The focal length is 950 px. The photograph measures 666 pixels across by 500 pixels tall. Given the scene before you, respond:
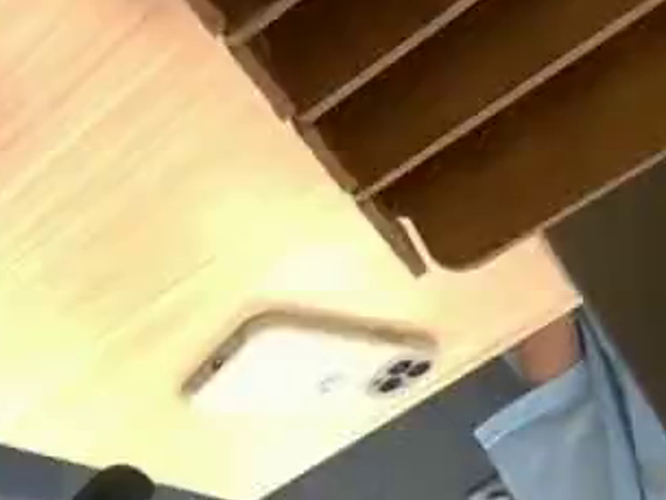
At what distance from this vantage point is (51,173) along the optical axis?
1.135 feet

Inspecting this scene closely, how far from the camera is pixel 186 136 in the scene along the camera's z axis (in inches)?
14.32

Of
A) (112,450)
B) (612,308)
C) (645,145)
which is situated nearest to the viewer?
(645,145)

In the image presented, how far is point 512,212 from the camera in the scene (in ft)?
0.79

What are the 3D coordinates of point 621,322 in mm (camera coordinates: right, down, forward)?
(94, 24, 314)

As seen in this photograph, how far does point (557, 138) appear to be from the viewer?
24.1 centimetres

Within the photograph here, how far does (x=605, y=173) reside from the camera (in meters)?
0.23

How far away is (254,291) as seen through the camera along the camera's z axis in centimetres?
46.6

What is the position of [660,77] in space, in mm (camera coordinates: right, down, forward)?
(77, -40, 236)

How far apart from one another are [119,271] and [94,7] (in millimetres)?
139

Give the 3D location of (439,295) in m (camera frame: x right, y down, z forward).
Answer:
(0.060, 0.028, 0.548)

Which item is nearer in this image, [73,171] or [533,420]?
[73,171]

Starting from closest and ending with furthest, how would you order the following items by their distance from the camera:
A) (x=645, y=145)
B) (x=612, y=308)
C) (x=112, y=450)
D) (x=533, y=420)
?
(x=645, y=145)
(x=612, y=308)
(x=112, y=450)
(x=533, y=420)

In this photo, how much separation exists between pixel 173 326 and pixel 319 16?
267 mm

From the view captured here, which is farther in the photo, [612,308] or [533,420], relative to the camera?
[533,420]

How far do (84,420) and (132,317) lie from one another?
0.09 m

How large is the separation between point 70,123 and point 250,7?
0.15 m

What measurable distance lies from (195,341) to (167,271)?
65 mm

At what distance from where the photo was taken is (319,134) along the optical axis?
0.22 meters

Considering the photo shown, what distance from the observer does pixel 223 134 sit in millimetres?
371

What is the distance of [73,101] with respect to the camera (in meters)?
0.33

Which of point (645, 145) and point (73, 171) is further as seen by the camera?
point (73, 171)
